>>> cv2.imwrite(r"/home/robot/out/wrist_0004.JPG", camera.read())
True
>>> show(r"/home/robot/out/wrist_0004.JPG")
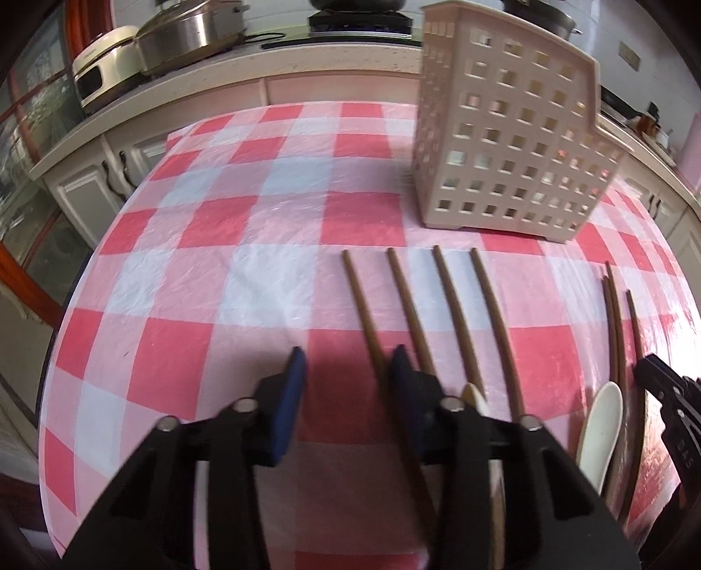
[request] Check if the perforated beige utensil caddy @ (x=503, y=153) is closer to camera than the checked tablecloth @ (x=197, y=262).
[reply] Yep.
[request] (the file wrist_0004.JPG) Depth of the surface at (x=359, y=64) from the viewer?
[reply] 276 mm.
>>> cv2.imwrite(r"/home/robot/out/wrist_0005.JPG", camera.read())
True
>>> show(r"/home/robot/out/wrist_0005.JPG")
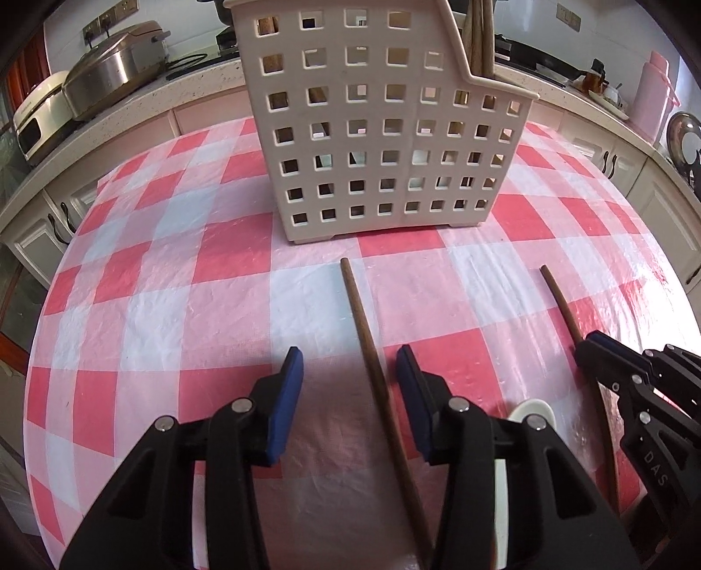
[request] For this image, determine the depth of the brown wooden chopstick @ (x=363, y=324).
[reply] 140 mm.
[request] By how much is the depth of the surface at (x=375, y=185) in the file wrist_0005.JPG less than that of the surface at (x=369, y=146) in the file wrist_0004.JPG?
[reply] 108 mm.
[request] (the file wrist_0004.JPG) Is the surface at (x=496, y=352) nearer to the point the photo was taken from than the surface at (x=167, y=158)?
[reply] Yep.
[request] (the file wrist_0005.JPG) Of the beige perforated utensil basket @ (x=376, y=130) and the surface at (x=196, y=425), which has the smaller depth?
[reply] The surface at (x=196, y=425).
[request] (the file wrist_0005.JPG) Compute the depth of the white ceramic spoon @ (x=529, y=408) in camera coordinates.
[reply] 94 mm.
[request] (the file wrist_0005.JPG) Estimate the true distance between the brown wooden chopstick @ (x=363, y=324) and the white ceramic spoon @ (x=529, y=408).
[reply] 95 mm.
